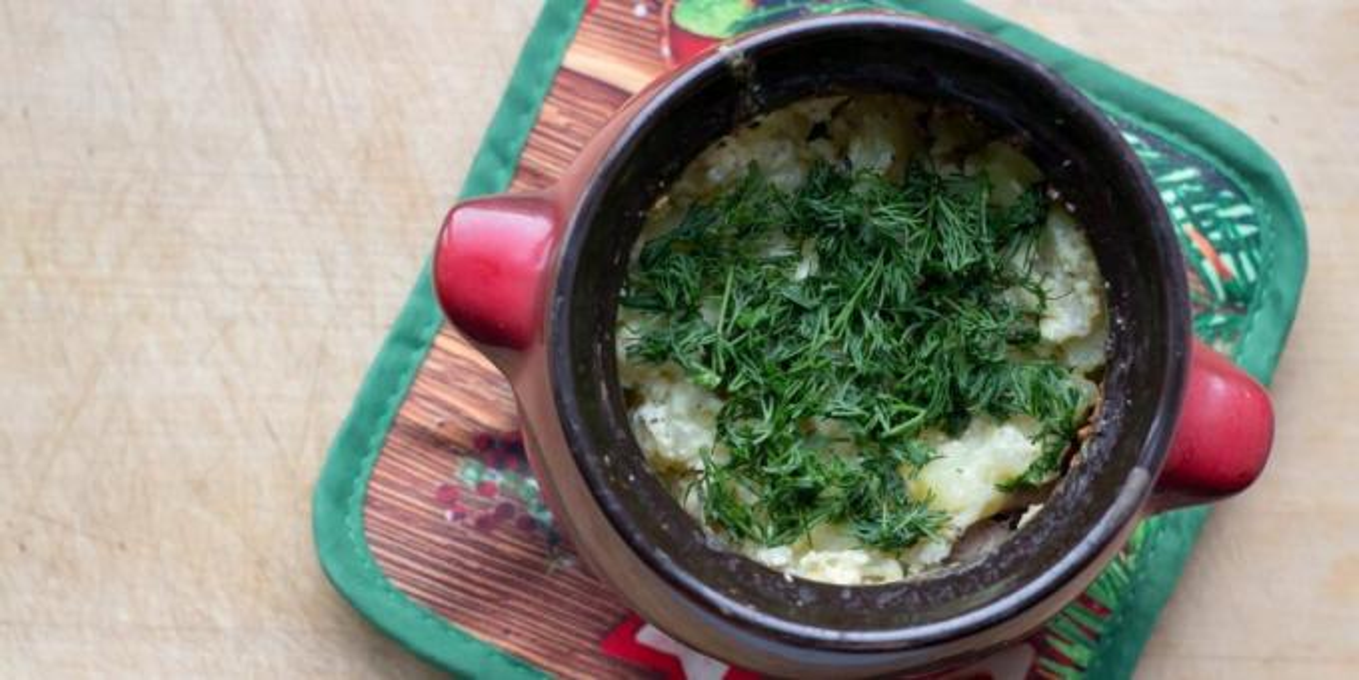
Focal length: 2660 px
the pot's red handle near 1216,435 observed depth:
51 centimetres
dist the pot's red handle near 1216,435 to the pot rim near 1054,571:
5 centimetres
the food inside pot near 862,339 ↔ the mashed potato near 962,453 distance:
3 centimetres
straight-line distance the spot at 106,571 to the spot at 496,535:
9 centimetres
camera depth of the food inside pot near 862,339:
53 centimetres
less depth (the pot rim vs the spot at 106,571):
the pot rim
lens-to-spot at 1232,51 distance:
61 centimetres
